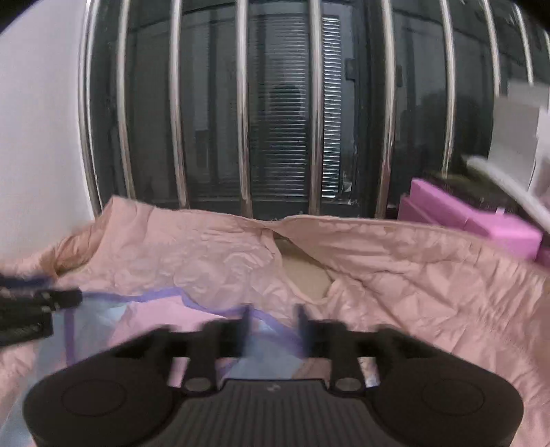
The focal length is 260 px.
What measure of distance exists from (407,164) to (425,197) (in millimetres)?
103

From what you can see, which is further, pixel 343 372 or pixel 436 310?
pixel 436 310

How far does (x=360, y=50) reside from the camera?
1.280ft

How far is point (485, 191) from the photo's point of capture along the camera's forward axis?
294 mm

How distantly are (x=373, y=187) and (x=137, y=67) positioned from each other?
1.816ft

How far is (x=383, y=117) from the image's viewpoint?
39.4 centimetres

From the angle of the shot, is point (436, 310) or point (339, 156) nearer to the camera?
point (436, 310)

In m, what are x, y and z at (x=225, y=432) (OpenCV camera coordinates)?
(-0.010, 0.036, 0.041)

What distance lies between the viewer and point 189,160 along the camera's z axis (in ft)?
1.542

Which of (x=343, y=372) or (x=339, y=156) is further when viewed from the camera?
(x=339, y=156)

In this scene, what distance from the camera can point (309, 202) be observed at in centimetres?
48.3

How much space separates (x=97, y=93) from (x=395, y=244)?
2.322ft

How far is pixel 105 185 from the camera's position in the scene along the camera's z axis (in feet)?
1.775

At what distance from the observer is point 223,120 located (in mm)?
434

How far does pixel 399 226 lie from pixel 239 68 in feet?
1.224

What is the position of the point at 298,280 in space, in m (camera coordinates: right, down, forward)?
(0.032, 0.042, 0.354)

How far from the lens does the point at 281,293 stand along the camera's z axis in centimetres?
32.1

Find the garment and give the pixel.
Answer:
[154, 319]
